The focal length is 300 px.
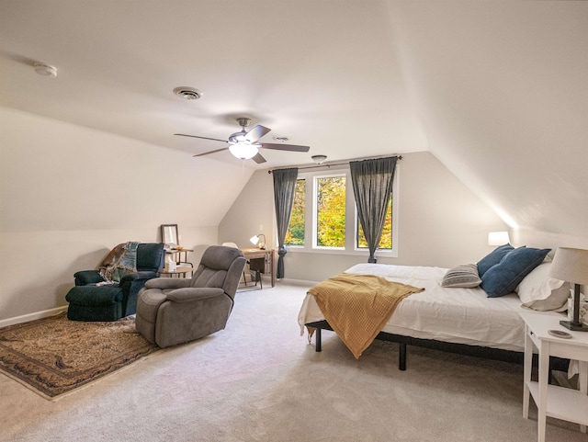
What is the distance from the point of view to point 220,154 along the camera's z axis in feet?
16.9

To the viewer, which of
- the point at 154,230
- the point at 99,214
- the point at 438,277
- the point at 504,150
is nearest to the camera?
the point at 504,150

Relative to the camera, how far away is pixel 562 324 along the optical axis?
186 cm

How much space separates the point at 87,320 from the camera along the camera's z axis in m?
3.90

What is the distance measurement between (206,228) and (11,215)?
3.59 m

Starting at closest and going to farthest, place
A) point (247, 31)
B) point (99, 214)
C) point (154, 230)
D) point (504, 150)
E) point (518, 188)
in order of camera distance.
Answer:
1. point (247, 31)
2. point (504, 150)
3. point (518, 188)
4. point (99, 214)
5. point (154, 230)

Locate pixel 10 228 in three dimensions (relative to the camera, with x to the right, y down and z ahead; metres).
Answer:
(-3.61, 0.09, 3.81)

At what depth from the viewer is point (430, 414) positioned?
2.07 meters

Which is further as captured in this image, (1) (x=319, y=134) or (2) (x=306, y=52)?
(1) (x=319, y=134)

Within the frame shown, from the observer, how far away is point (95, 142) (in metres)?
3.79

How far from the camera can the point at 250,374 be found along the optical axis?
2602mm

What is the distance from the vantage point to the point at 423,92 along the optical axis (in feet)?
8.27

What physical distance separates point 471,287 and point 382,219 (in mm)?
2327

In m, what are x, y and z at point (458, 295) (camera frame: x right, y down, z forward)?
(1.51, 0.68, 2.74)

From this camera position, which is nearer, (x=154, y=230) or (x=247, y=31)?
(x=247, y=31)

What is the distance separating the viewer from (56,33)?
1857mm

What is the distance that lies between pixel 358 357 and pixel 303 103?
98.8 inches

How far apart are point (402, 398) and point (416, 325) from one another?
578 mm

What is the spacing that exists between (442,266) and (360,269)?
5.74 feet

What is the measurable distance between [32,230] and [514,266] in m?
5.71

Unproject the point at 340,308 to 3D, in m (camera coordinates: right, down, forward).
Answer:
(0.44, 0.82, 2.81)

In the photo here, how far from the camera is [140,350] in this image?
3.03 meters

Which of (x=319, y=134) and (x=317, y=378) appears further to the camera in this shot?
(x=319, y=134)
